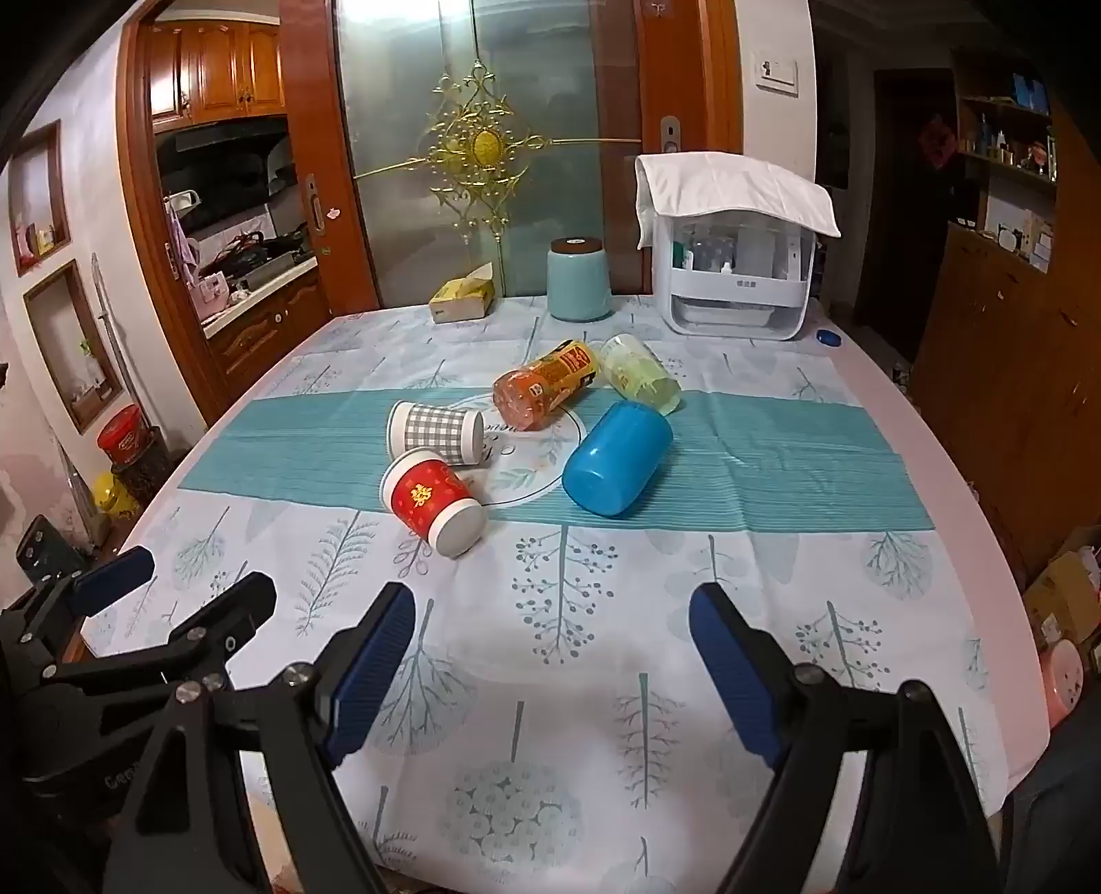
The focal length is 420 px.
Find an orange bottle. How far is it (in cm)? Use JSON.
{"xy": [529, 393], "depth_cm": 43.2}
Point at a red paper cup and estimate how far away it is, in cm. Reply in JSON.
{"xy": [422, 492], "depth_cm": 32.4}
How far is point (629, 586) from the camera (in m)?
0.32
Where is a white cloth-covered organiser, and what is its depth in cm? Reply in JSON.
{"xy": [731, 299], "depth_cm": 55.9}
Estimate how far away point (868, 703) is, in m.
0.06
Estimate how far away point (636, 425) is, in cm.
36.7
